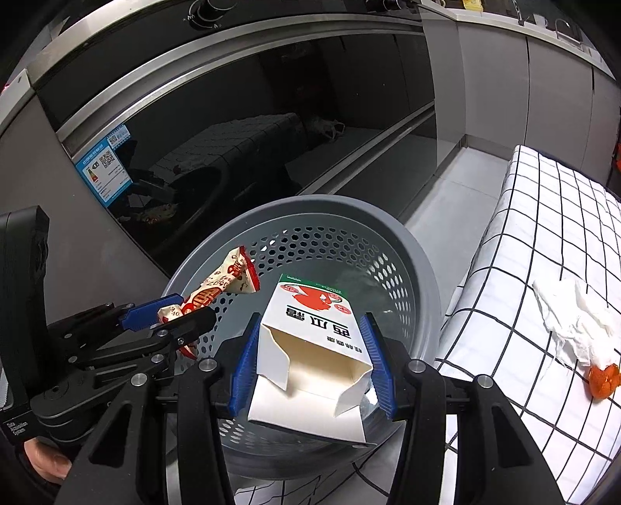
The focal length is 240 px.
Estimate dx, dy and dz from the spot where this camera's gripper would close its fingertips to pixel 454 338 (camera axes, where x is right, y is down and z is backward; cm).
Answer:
(10.2, 1.7, -1.5)

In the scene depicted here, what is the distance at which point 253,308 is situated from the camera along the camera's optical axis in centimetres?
33.0

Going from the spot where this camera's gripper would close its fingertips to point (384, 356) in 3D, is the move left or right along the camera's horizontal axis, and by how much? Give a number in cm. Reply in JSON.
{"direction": "right", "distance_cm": 2.6}

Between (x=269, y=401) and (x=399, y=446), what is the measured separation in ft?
0.322

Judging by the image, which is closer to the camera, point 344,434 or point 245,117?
point 344,434

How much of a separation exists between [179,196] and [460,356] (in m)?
0.327

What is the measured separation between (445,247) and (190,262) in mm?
734

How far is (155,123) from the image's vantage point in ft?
0.613

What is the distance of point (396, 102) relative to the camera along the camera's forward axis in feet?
1.509

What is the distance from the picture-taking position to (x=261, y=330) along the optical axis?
98 mm

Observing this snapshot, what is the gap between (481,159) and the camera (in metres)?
0.918

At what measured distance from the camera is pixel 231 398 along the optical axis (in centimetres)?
6.3

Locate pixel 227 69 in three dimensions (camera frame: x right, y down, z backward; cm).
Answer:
(-10.5, -24.3, -20.7)

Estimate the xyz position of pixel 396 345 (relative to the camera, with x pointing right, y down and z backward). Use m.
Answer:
(0.035, 0.033, -0.090)

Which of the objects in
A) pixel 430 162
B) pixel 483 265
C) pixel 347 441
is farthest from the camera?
pixel 430 162

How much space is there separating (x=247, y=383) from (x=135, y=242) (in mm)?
256

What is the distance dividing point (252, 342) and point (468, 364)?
140mm

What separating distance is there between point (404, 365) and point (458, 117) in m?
1.222

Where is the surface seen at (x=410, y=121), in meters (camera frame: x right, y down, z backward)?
(0.274, -0.404, -0.540)

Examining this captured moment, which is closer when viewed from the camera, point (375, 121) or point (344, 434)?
point (344, 434)

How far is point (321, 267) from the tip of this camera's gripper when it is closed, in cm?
19.1

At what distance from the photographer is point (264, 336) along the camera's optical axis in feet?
0.317

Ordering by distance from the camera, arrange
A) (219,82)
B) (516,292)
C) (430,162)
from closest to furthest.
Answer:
(516,292)
(219,82)
(430,162)

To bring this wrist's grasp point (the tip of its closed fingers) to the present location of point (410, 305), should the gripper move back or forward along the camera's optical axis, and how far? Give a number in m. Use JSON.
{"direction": "forward", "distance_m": 0.042}

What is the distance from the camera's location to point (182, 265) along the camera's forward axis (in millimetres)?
248

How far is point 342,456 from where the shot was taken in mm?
99

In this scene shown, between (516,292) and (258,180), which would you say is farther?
(258,180)
